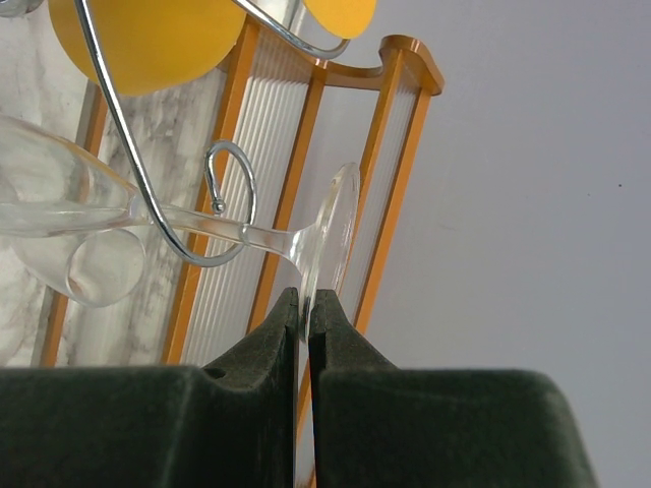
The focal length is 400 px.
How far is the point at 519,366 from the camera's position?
473 millimetres

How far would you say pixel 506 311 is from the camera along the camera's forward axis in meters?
0.484

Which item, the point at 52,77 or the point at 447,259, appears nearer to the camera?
the point at 52,77

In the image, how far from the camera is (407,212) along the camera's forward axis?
55.1 centimetres

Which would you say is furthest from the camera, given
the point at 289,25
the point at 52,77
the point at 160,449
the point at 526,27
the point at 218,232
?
the point at 289,25

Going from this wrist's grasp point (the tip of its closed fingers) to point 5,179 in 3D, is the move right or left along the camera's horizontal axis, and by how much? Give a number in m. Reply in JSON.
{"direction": "left", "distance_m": 0.118}

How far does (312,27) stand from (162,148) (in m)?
0.334

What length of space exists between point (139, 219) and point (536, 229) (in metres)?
0.453

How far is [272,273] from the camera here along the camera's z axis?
0.495 meters

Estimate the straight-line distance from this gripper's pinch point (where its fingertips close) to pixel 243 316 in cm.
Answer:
39.2

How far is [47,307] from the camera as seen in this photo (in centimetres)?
43.2

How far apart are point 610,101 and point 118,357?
26.80 inches

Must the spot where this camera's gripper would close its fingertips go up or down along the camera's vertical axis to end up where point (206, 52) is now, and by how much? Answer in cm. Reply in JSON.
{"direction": "up", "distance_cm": 12.6}

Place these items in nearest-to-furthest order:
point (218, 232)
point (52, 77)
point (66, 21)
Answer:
point (218, 232) → point (66, 21) → point (52, 77)

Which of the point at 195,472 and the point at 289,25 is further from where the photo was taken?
the point at 289,25

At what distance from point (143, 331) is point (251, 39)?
0.405 m

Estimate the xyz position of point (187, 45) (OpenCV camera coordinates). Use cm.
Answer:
(-7.4, -10.7, 21.1)

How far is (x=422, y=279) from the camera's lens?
53.3 cm

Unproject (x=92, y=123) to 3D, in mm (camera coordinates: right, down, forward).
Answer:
(-245, -127, 412)

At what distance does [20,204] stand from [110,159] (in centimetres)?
33.2

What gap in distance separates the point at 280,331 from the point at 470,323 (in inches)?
17.77

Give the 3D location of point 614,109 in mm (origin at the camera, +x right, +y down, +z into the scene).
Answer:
(325, -154, 447)

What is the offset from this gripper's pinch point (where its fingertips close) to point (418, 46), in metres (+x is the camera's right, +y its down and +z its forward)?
(0.083, -0.184, 0.182)

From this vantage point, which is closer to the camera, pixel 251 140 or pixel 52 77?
pixel 52 77

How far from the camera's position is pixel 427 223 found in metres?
0.537

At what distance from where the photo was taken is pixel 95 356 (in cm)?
49.7

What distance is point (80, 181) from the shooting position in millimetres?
156
